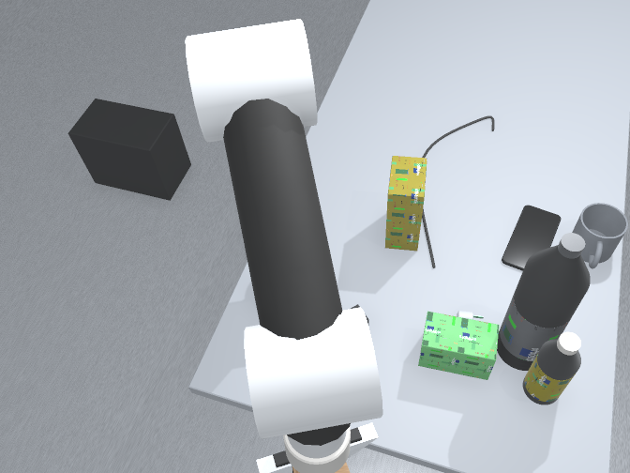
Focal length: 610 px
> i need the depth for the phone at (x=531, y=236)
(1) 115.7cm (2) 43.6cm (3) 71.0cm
1
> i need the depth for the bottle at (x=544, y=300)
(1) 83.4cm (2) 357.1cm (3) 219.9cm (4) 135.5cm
1
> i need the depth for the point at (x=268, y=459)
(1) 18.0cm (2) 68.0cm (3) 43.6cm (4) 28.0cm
2
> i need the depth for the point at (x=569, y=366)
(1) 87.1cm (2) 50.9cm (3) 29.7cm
1
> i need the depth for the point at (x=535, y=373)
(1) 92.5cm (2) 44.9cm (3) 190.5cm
1
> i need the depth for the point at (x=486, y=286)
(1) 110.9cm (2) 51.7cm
1
